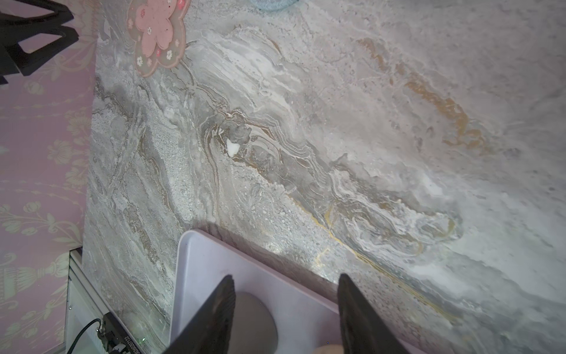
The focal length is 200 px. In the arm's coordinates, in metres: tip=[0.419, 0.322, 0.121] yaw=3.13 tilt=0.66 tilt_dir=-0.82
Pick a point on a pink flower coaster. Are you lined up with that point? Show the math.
Pink flower coaster: pixel (154, 20)
Going straight down, the gripper lands at: (334, 228)
Error right in the image ≈ -0.263 m
Error up in the image ≈ 0.262 m
Image right, in the arm's axes = (cos(yaw), sin(yaw)) = (cos(3.13), sin(3.13)) = (-1.000, 0.012)
Image up, in the arm's axes = (-sin(yaw), cos(yaw)) = (-0.012, -1.000)
Move = error right × image right + error up × image up = -0.263 × (-1.000, 0.012) + 0.262 × (-0.012, -1.000) = (0.260, -0.265) m
New position = tip + move = (0.419, 0.322) + (0.260, -0.265) = (0.679, 0.057) m
Length of the move = √(0.260² + (-0.265)²) = 0.371 m
Lined up (within 0.02 m)? 0.371 ≥ 0.02, so no
